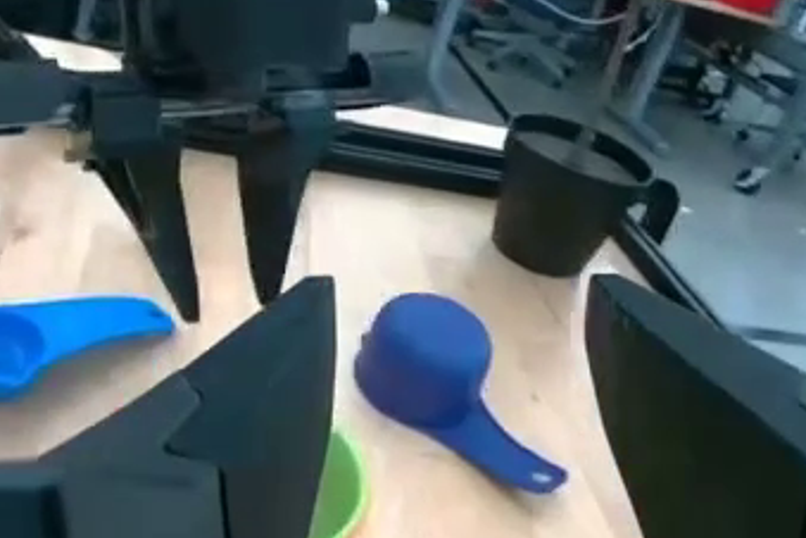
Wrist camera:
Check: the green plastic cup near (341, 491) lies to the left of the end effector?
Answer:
yes
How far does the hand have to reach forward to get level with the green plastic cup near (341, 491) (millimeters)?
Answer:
140 mm
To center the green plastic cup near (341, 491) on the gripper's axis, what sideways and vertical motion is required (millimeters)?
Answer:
left by 28 mm / down by 163 mm
